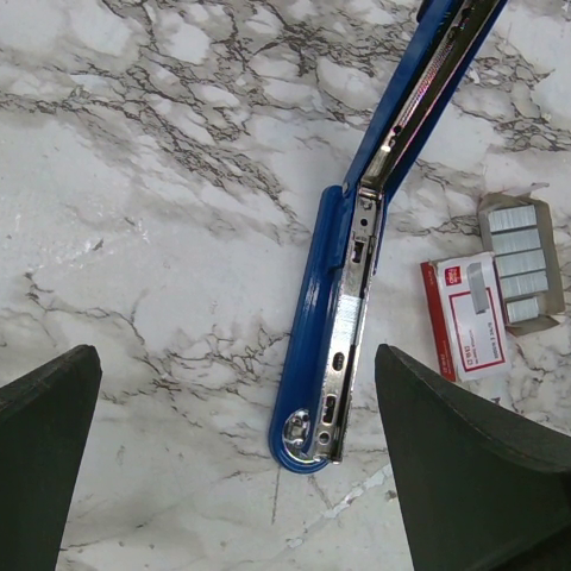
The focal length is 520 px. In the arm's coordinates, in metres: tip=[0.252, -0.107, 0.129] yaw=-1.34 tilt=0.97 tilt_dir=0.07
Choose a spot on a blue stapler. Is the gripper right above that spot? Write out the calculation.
Blue stapler: at (355, 232)
Spot straight below the gripper: (190, 347)
Gap right in the picture ≈ 0.078 m
Gap up in the picture ≈ 0.058 m
Picture right, in the arm's axes = (cos(yaw), sin(yaw)) = (cos(-1.34), sin(-1.34)) = (0.229, -0.973)
Picture up, in the arm's axes = (-sin(yaw), cos(yaw)) = (0.973, 0.229)
Move = gap right · picture right + gap up · picture up = 0.078 · (0.229, -0.973) + 0.058 · (0.973, 0.229) = (0.074, -0.063) m
New position = tip + move = (0.252, -0.107) + (0.074, -0.063) = (0.326, -0.170) m
Distance to move = √(0.074² + (-0.063)²) = 0.097 m
Lined up (within 0.02 m)? 0.097 ≥ 0.02, so no
